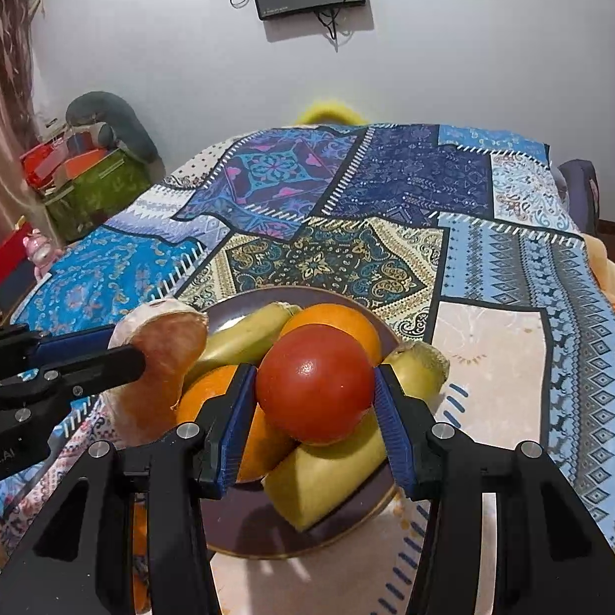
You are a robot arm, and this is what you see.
1. Where the red tomato near x=316, y=382 currently is, that's where the bananas near x=331, y=471 should go; what's the move in the camera's left/right, up/down and forward/back directions? Give it in centimetres.
0.7 centimetres to the left; 5.1 centimetres up; 2.2 centimetres back
2. In this gripper camera view, is the red tomato near x=316, y=382 narrow enough to fit between fingers that open to 3.2 centimetres? Yes or no?
No
